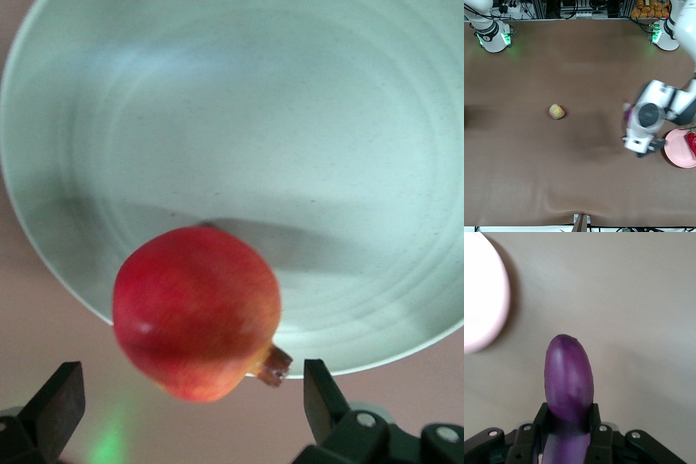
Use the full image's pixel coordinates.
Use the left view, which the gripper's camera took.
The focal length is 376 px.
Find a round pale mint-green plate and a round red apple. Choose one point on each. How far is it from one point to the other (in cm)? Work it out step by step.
Round pale mint-green plate: at (391, 192), depth ≈ 16.3 cm
Round red apple: at (197, 312), depth ≈ 16.5 cm
Gap in the image plane ≈ 10.0 cm
Depth gap = 16.5 − 16.3 = 0.2 cm
Distance = √(gap in the image plane² + depth gap²) = √(10.0² + 0.2²) = 10.0 cm
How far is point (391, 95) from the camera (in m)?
0.139
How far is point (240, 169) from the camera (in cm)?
17.2
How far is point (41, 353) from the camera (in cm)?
31.7
